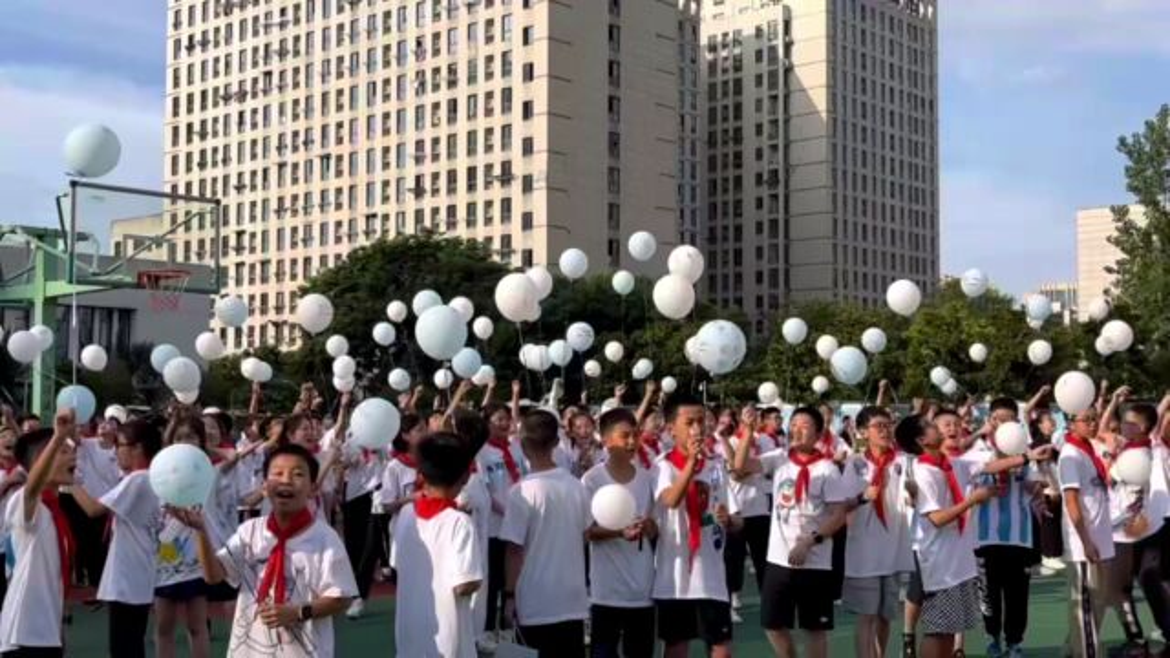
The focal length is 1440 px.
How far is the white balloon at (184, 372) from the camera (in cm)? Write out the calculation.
Edges: (161, 374), (202, 374)
Real span ≈ 31.1 cm
Apparent span = 202 - 161 = 41 px
Depth = focal length * real span / apparent span = 1440 * 31.1 / 41 = 1092.3 cm
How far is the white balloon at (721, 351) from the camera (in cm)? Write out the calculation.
Edges: (720, 319), (720, 375)
Real span ≈ 31.4 cm
Apparent span = 375 - 319 = 56 px
Depth = focal length * real span / apparent span = 1440 * 31.4 / 56 = 807.4 cm
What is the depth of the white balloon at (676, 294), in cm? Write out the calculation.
Edges: (674, 274), (674, 320)
Real span ≈ 32.6 cm
Apparent span = 320 - 274 = 46 px
Depth = focal length * real span / apparent span = 1440 * 32.6 / 46 = 1020.5 cm
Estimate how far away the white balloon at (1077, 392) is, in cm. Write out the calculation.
Edges: (1074, 370), (1074, 415)
Real span ≈ 26.9 cm
Apparent span = 415 - 370 = 45 px
Depth = focal length * real span / apparent span = 1440 * 26.9 / 45 = 860.8 cm
